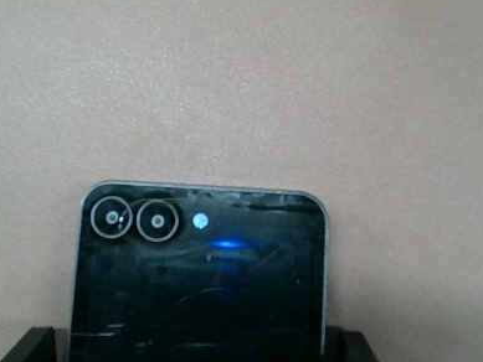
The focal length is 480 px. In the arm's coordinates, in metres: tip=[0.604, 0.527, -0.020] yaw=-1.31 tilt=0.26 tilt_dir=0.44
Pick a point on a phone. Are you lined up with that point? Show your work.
Phone: at (195, 352)
Going straight down, the gripper lands at: (201, 342)
Gap right in the picture ≈ 0.001 m
Gap up in the picture ≈ 0.003 m
Picture right, in the arm's axes = (cos(yaw), sin(yaw)) = (cos(-1.31), sin(-1.31)) = (0.258, -0.966)
Picture up, in the arm's axes = (-sin(yaw), cos(yaw)) = (0.966, 0.258)
Move = gap right × picture right + gap up × picture up = 0.001 × (0.258, -0.966) + 0.003 × (0.966, 0.258) = (0.003, 0.000) m
Goal = tip + move = (0.604, 0.527) + (0.003, 0.000) = (0.607, 0.527) m
Distance to move = √(0.003² + 0.000²) = 0.003 m
Lined up (within 0.02 m)? 0.003 < 0.02, so yes
